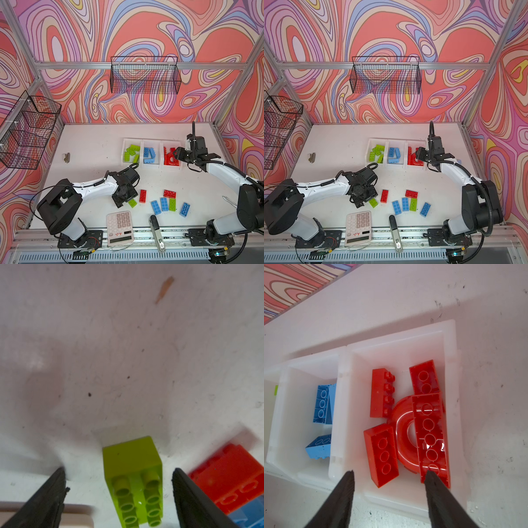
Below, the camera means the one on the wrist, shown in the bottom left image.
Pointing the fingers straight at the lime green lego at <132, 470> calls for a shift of 0.3 inches to the right and 0.7 inches up.
